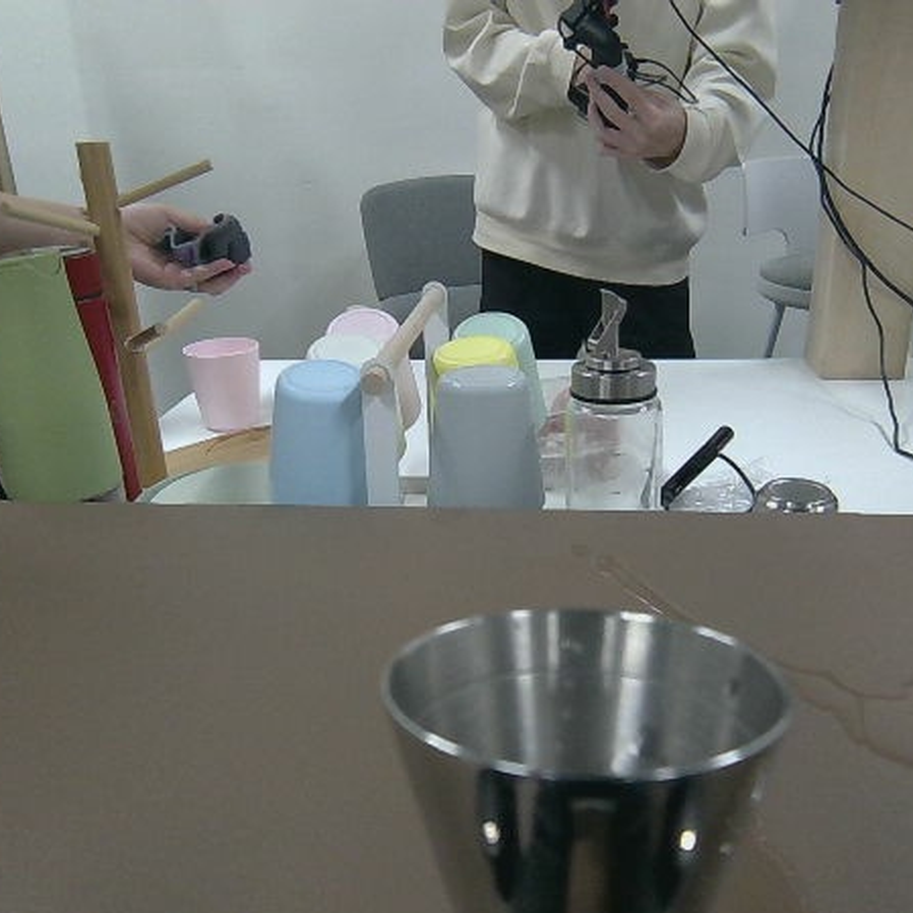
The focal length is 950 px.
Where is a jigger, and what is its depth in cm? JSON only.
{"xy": [600, 842], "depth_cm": 17.1}
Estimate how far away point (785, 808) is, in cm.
30.5
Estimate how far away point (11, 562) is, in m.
0.478
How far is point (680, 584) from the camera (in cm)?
44.1
